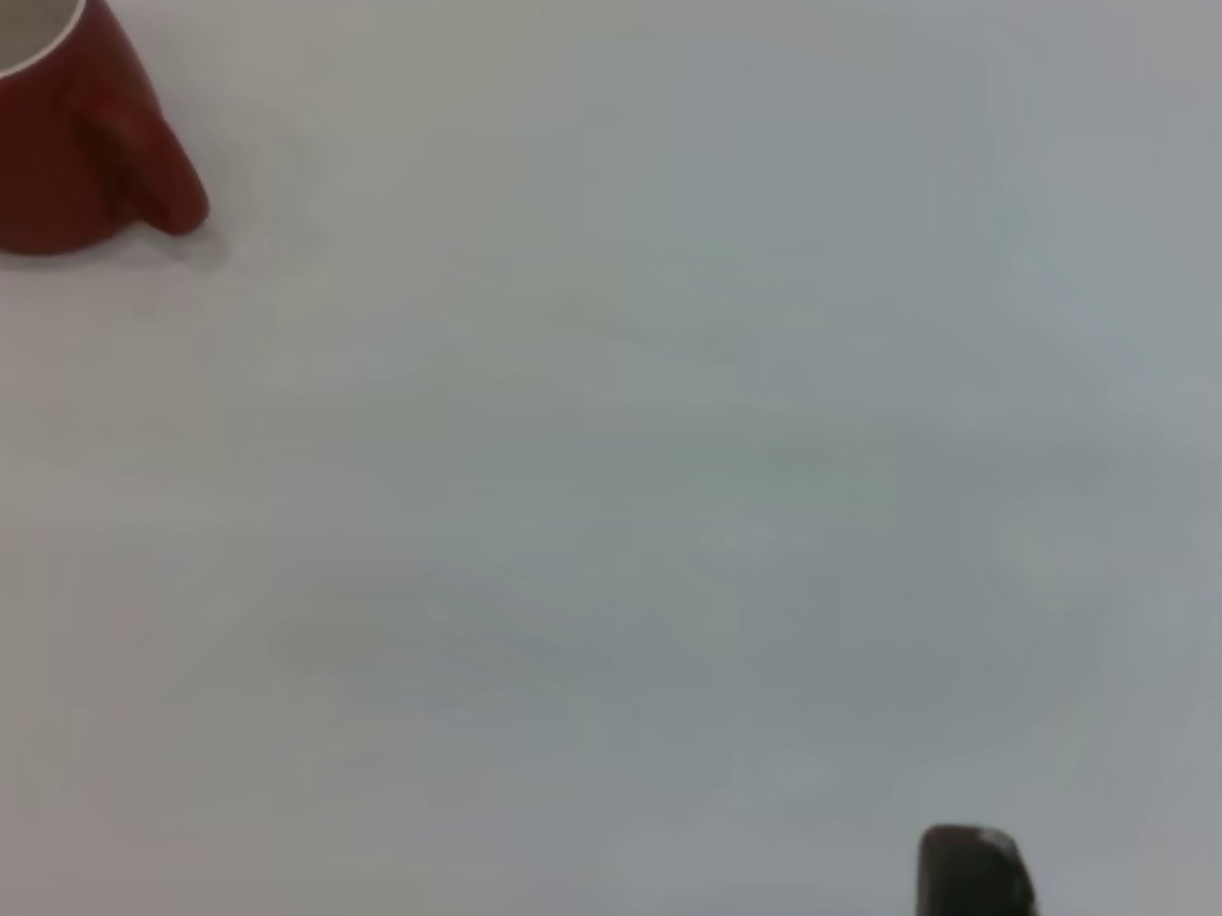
[request] Verify: width of the handle at x=155, y=170 > 2 inches? Yes or no?
[reply] No.
[request] Tell me the distance from the viewpoint to the handle at x=155, y=170. (Unit: inches) A rough figure will do.
[reply] 21 inches.
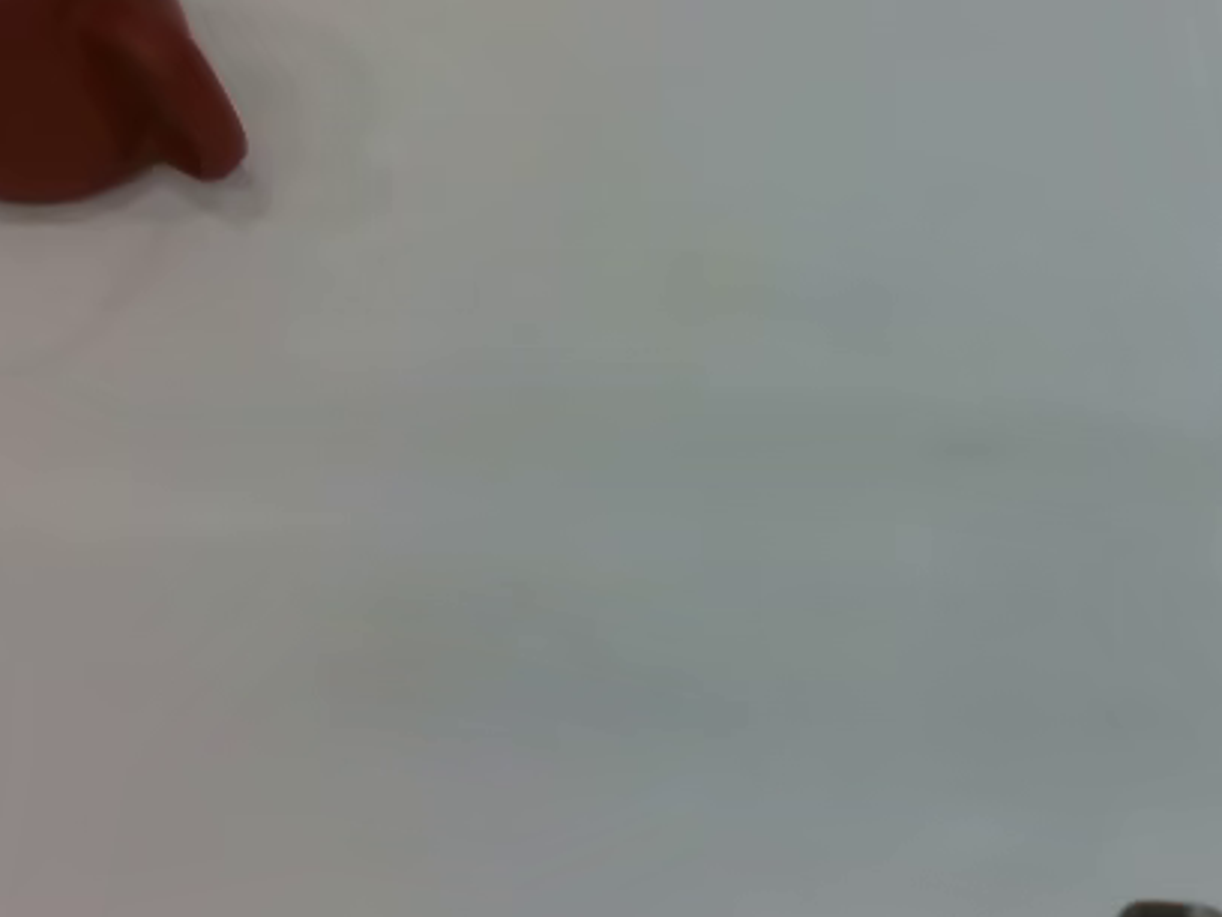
[request] Tell me the distance from the viewpoint to the handle at x=199, y=130. (Unit: inches) A rough figure will do.
[reply] 22 inches.
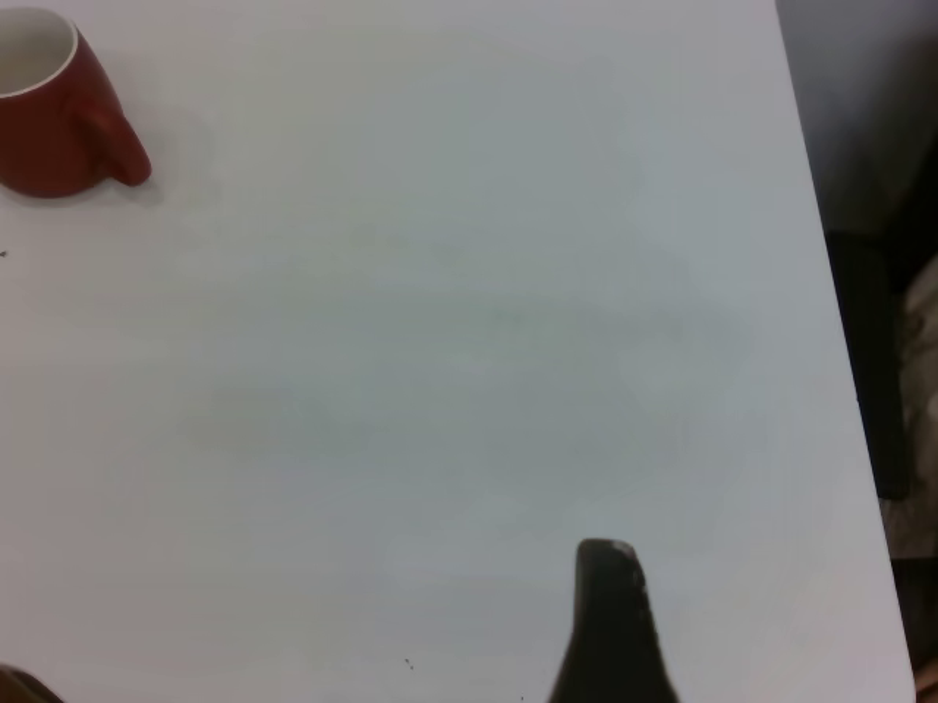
[request] Tell me the distance from the viewpoint to the handle at x=109, y=128. (Unit: inches) A rough figure will do.
[reply] 21 inches.
